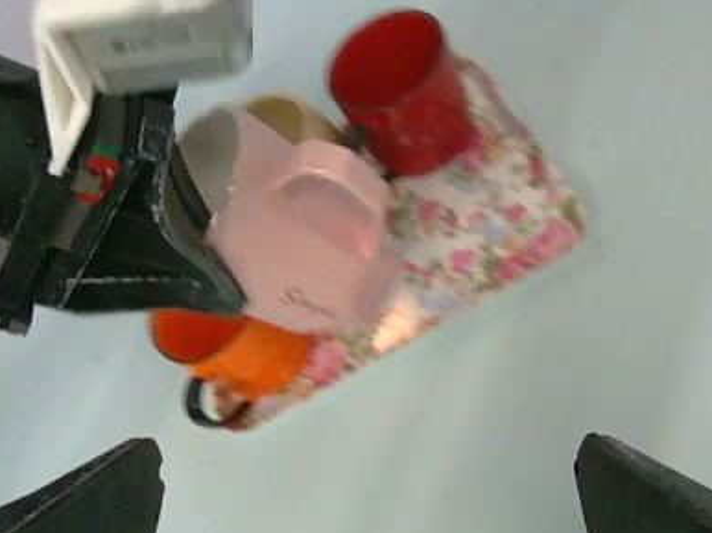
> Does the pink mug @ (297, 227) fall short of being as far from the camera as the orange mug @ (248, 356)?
yes
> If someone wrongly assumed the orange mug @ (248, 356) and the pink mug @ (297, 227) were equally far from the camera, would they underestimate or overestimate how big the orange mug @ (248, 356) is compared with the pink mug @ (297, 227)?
underestimate
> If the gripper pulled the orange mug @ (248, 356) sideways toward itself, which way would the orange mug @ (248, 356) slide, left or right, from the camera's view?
right
